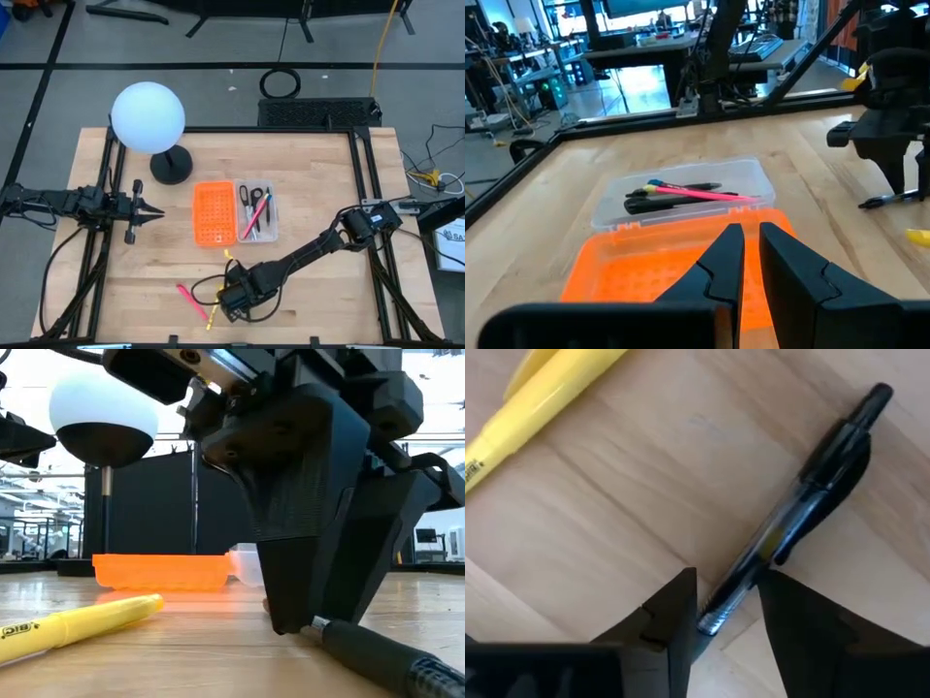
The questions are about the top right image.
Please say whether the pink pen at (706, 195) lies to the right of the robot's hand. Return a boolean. false
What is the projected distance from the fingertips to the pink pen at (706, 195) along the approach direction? 10.9 inches
